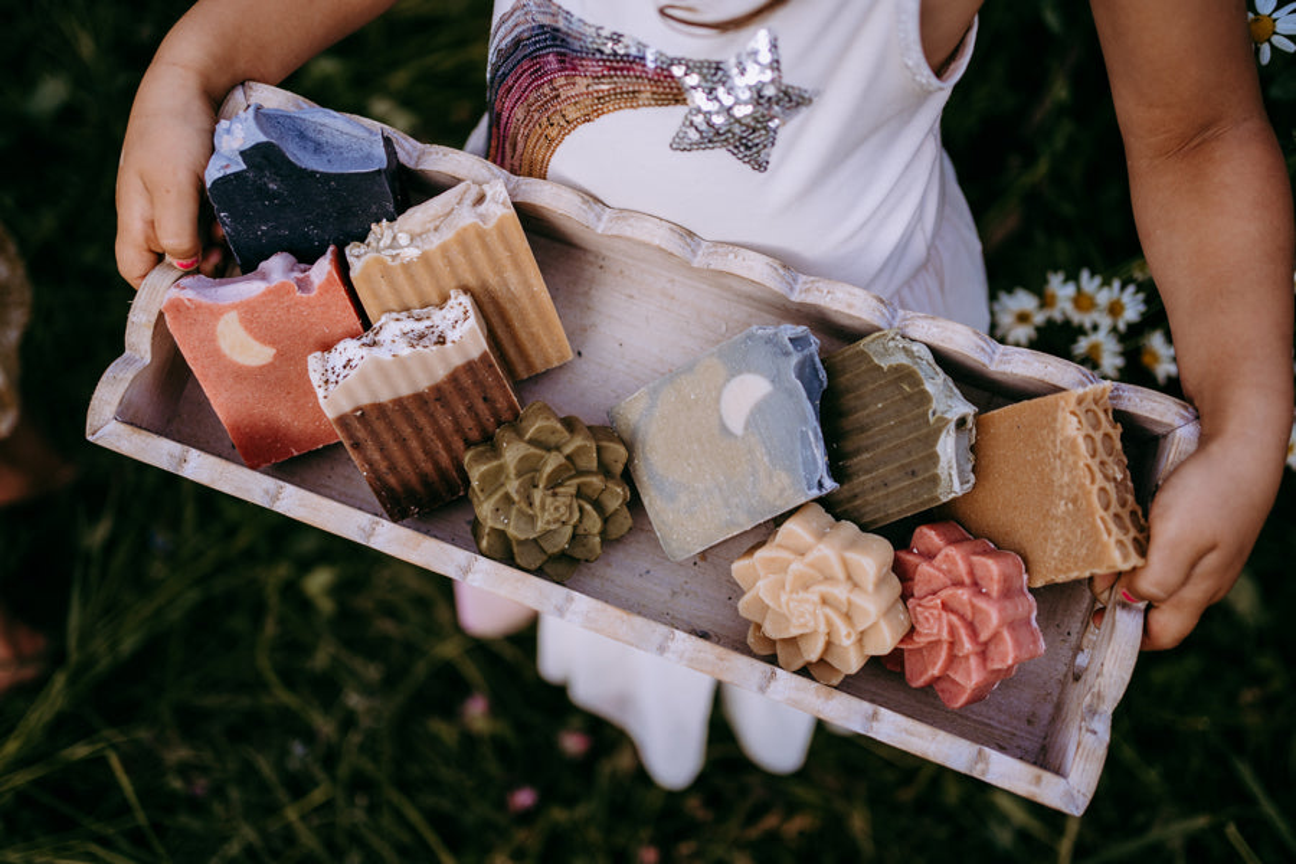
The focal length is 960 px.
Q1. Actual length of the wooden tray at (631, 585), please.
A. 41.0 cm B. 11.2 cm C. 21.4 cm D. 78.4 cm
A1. A

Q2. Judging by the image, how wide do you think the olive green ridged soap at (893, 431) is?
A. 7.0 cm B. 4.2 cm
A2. A

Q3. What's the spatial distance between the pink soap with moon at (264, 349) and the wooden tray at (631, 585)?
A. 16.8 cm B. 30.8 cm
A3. A

